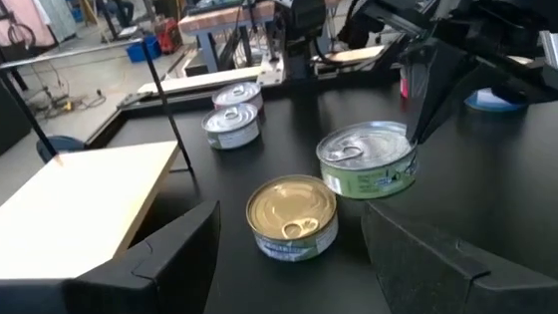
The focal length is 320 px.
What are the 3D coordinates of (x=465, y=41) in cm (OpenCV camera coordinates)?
(14.3, -8.9, 25.2)

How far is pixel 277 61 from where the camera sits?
2.263 ft

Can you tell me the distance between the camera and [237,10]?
151.9 centimetres

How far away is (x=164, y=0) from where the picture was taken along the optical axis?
4.41m

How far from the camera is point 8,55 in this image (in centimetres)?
332.4

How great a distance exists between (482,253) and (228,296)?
24.3 cm

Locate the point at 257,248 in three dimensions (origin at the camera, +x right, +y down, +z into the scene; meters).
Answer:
(-0.021, 0.089, 0.312)

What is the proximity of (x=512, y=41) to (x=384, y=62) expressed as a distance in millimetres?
332

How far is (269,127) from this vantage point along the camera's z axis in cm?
50.3

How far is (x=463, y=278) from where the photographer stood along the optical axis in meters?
0.06

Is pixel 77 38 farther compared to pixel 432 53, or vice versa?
pixel 77 38

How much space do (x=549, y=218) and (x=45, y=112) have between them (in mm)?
3955

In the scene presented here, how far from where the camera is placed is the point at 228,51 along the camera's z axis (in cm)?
203.0

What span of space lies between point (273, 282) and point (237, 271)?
1.45 inches

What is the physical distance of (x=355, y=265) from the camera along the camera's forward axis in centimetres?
27.9

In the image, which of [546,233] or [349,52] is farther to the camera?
[349,52]

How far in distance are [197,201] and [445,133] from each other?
319mm

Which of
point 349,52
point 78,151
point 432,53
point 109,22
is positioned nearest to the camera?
point 432,53

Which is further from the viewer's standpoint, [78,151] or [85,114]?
[85,114]

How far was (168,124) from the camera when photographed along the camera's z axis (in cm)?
58.0

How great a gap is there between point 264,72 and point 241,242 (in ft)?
1.39

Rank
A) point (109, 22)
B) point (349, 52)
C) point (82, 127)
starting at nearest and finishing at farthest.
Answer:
point (349, 52), point (82, 127), point (109, 22)

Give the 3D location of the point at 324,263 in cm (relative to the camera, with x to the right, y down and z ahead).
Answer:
(3.9, 9.4, 28.5)
